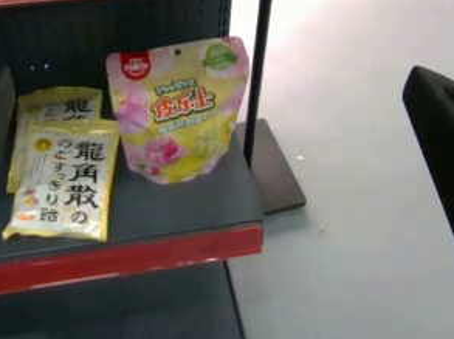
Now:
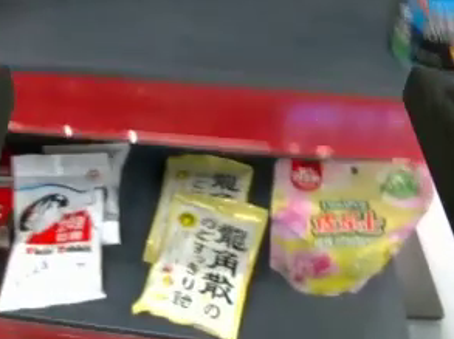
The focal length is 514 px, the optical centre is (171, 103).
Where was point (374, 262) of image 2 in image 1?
[215, 138]
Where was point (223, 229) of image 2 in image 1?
[80, 146]
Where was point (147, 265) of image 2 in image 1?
[11, 195]
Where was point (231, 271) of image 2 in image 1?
[92, 179]
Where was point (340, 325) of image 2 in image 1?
[197, 202]
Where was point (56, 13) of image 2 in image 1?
out of view
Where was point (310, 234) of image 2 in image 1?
[153, 122]
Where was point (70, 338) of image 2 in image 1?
out of view
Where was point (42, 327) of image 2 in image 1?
out of view
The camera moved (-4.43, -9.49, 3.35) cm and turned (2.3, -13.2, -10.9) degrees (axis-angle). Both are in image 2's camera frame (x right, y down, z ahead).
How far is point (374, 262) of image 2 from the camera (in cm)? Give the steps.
Same point in image 1: (215, 138)
Lens distortion: small
With the camera's turn undone = (215, 138) rotated by (-2.3, 13.2, 10.9) degrees = (329, 181)
Shift in y = 181 − 262 = -81 px
Pixels from centre = 181 − 103 = 78 px
Depth = (focal length × move down − pixels from centre × move ahead) ÷ shift = (514 × (-9.49) − 78 × 3.35) ÷ (-81) = (-4877.86 − 261.3) ÷ (-81) = -5139.16 ÷ (-81) = 63.4 cm
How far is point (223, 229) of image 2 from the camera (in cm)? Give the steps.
Same point in image 1: (80, 146)
Lens distortion: small
With the camera's turn undone = (80, 146) rotated by (-2.3, 13.2, 10.9) degrees = (190, 159)
Shift in y = 159 − 229 = -70 px
Pixels from centre = 159 − 103 = 56 px
Depth = (focal length × move down − pixels from centre × move ahead) ÷ shift = (514 × (-9.49) − 56 × 3.35) ÷ (-70) = (-4877.86 − 187.6) ÷ (-70) = -5065.46 ÷ (-70) = 72.4 cm
